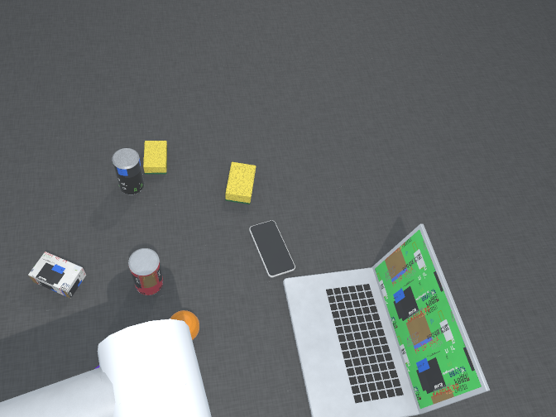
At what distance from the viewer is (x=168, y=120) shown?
4.627ft

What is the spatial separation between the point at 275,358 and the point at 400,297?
1.042ft

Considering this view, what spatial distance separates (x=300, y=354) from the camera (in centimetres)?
108.3

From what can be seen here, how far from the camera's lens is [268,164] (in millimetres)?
1370

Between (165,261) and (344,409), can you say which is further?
(165,261)

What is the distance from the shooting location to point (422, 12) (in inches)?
72.36

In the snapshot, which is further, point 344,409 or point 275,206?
point 275,206

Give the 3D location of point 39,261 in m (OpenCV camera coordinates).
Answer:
(-0.550, 0.121, 1.085)

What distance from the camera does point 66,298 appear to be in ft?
3.582

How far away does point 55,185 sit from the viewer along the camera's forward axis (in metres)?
1.245

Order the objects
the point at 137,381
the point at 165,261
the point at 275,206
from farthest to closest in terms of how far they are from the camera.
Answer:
the point at 275,206
the point at 165,261
the point at 137,381

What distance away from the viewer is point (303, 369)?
1066 millimetres

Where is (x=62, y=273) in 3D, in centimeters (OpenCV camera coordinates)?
(-49.2, 14.8, 107.6)

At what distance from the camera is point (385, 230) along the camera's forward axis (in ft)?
4.268

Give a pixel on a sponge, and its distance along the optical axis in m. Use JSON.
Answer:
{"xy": [240, 183], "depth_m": 1.275}

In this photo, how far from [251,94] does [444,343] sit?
0.918 metres

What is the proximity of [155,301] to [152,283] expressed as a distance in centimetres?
6.8

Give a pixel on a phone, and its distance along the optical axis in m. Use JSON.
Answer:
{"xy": [271, 248], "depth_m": 1.219}

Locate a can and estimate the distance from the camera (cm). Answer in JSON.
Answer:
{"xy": [128, 170], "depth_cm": 116.8}

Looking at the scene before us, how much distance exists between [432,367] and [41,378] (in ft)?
2.689
